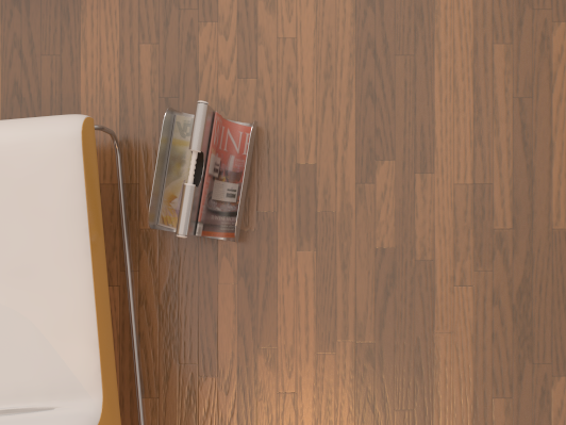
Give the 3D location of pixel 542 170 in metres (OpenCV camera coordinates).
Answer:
(0.58, -0.09, 2.09)

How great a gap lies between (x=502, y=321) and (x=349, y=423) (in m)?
0.42

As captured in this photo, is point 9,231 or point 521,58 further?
point 521,58

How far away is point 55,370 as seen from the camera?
181 centimetres

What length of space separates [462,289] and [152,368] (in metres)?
0.72

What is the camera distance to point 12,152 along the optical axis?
1841 mm

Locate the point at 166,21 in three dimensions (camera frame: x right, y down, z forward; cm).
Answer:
(-26, -43, 219)

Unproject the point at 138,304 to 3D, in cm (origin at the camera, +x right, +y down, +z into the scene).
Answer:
(-32, 21, 216)

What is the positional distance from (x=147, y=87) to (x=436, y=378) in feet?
3.04

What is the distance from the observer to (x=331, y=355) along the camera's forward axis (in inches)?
83.4

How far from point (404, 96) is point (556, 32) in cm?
37

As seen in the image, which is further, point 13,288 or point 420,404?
point 420,404

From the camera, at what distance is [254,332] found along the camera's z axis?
2136 mm

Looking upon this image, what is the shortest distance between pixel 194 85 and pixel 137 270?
0.43 m

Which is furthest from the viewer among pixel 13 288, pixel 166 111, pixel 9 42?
pixel 9 42

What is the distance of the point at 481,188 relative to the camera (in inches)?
82.8

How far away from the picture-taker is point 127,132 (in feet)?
7.17

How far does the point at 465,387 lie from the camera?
6.85 ft

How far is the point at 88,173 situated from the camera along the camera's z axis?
6.11 ft

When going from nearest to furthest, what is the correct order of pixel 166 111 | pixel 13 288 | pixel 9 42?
1. pixel 13 288
2. pixel 166 111
3. pixel 9 42

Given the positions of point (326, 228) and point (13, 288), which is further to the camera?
point (326, 228)

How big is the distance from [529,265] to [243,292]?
649 mm

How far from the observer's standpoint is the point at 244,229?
7.05ft
